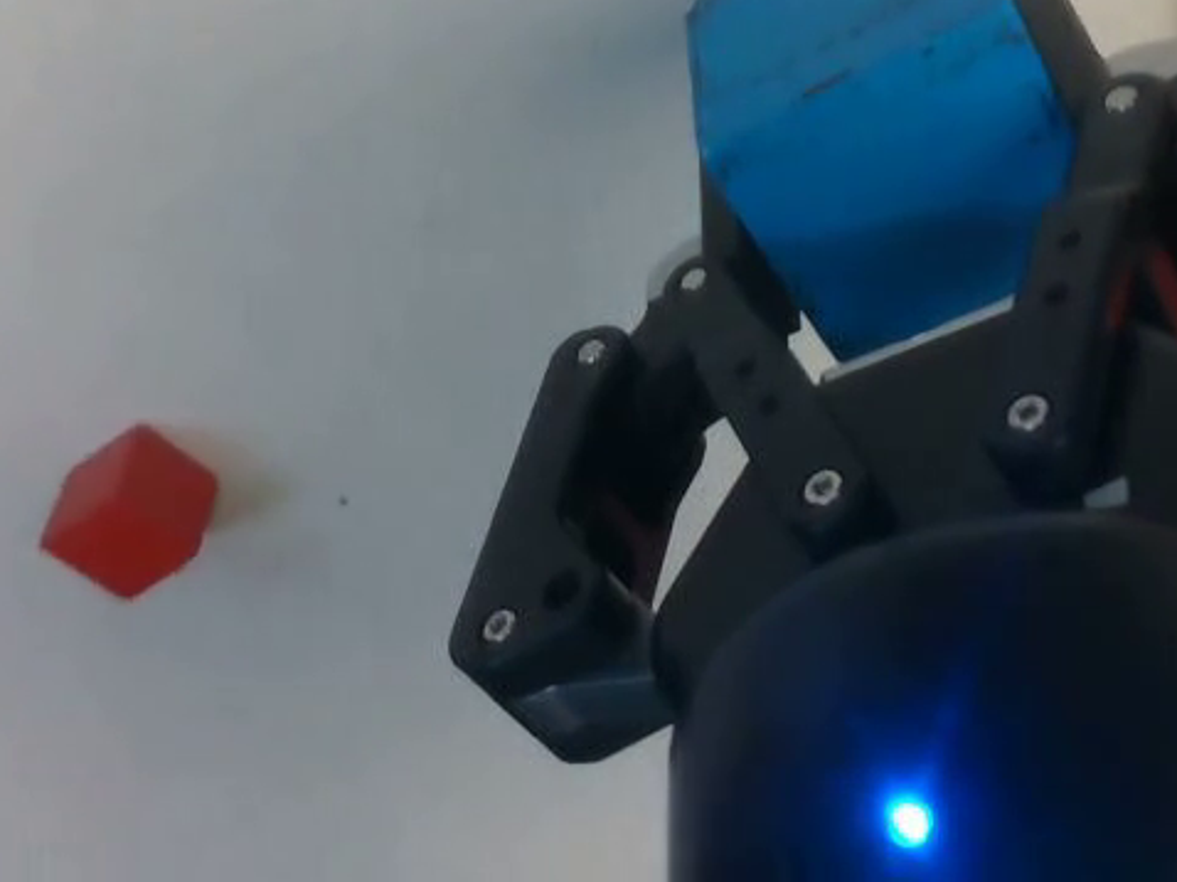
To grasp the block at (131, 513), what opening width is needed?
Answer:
4.1 centimeters, roughly.
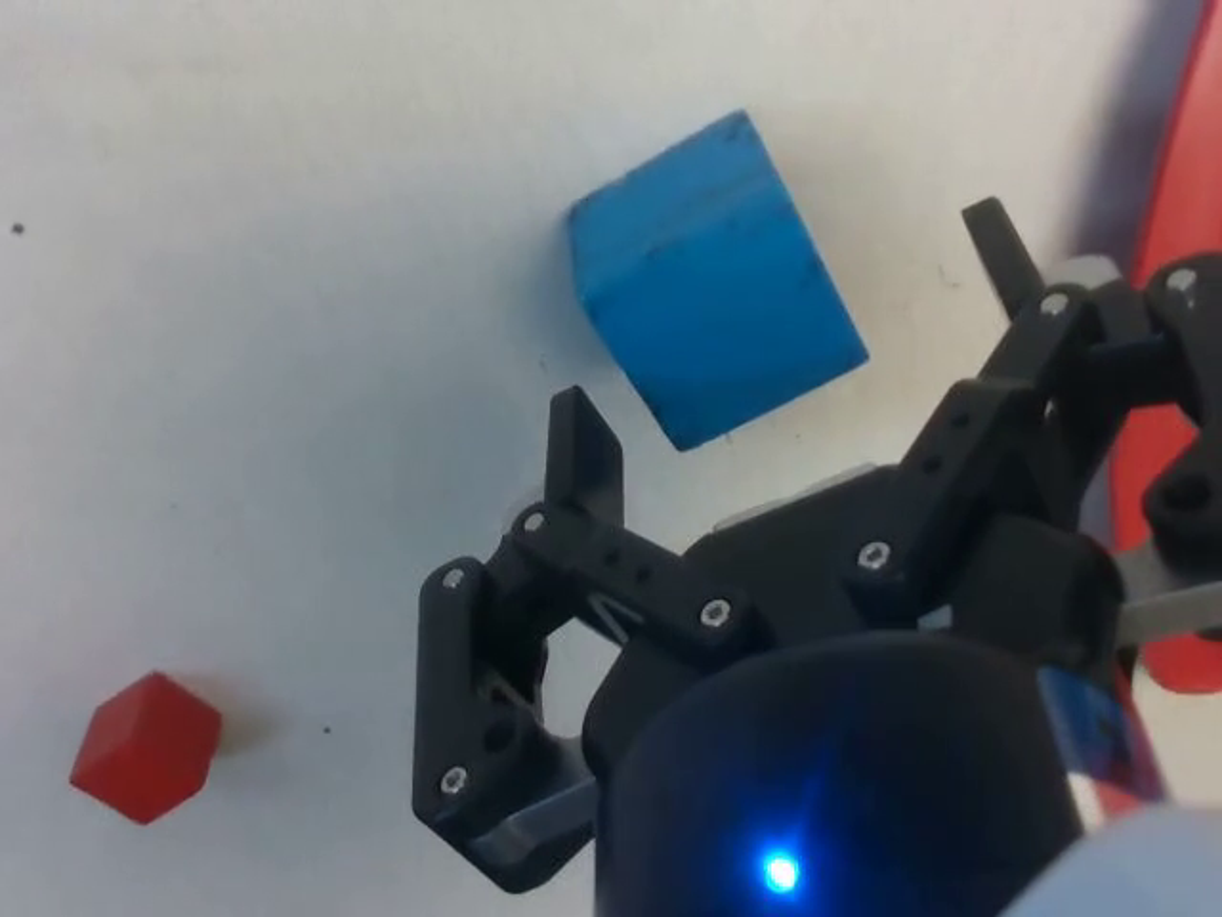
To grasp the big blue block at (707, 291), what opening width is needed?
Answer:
4.8 centimeters, roughly.
